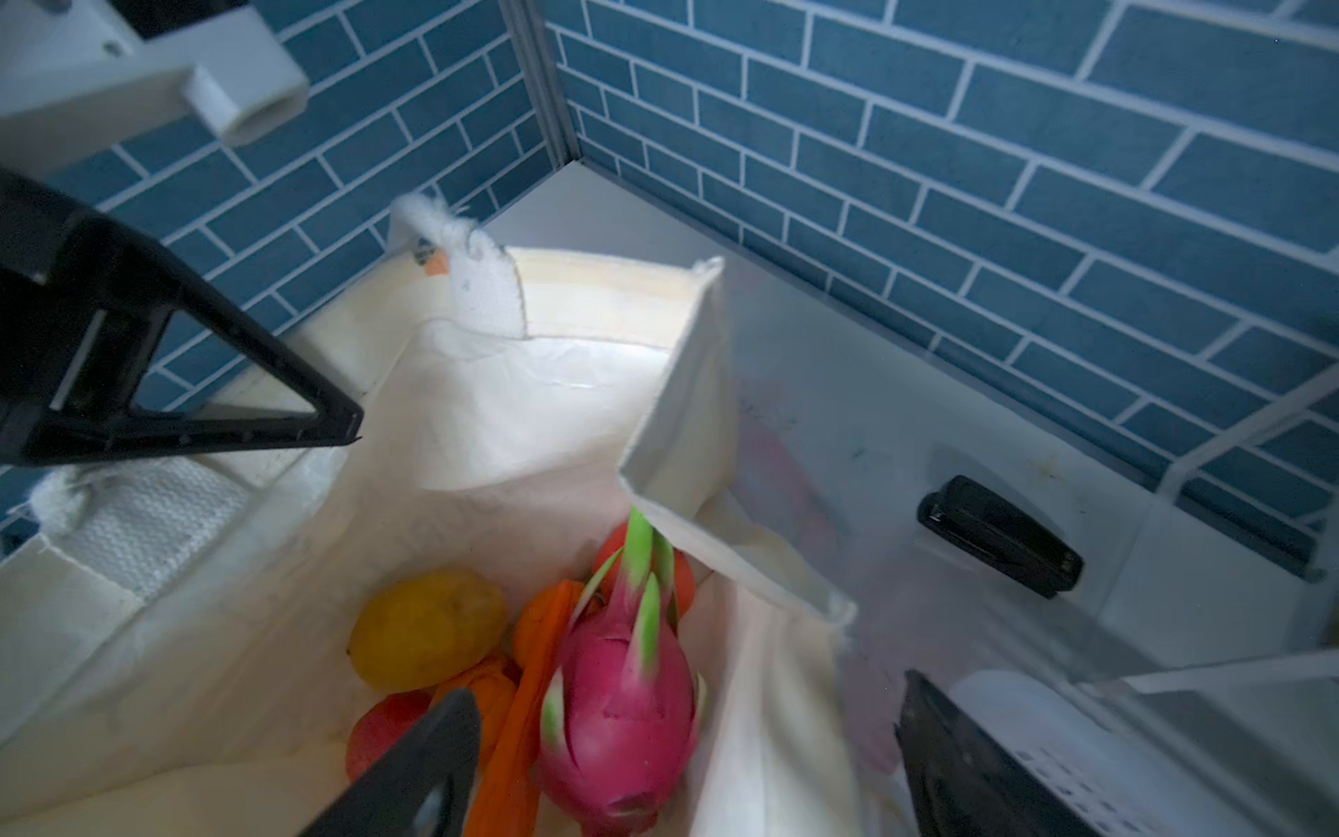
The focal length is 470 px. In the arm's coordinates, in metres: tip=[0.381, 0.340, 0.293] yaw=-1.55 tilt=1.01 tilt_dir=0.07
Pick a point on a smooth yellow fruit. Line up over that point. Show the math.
Smooth yellow fruit: at (426, 628)
Going straight down, the gripper lands at: (711, 730)
Offset right in the picture ≈ -0.159 m
Offset up in the picture ≈ 0.048 m
Picture right, in the arm's axes = (cos(yaw), sin(yaw)) = (cos(-1.55), sin(-1.55)) = (0.021, -1.000)
Picture up, in the arm's axes = (-sin(yaw), cos(yaw)) = (1.000, 0.021)
Move = offset right × picture right + offset up × picture up = -0.159 × (0.021, -1.000) + 0.048 × (1.000, 0.021) = (0.045, 0.160) m
Target = tip + move = (0.381, 0.340) + (0.045, 0.160) = (0.426, 0.500) m
Distance to move = √(0.045² + 0.160²) = 0.166 m
Lined up before the move (within 0.02 m)? 0.166 ≥ 0.02, so no
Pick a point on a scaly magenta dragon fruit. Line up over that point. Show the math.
Scaly magenta dragon fruit: at (623, 712)
Going straight down, the gripper lands at: (711, 730)
Offset right in the picture ≈ -0.039 m
Offset up in the picture ≈ 0.006 m
Picture right, in the arm's axes = (cos(yaw), sin(yaw)) = (cos(-1.55), sin(-1.55)) = (0.021, -1.000)
Picture up, in the arm's axes = (-sin(yaw), cos(yaw)) = (1.000, 0.021)
Move = offset right × picture right + offset up × picture up = -0.039 × (0.021, -1.000) + 0.006 × (1.000, 0.021) = (0.005, 0.039) m
Target = tip + move = (0.381, 0.340) + (0.005, 0.039) = (0.386, 0.379) m
Distance to move = √(0.005² + 0.039²) = 0.039 m
Lined up before the move (within 0.02 m)? 0.039 ≥ 0.02, so no
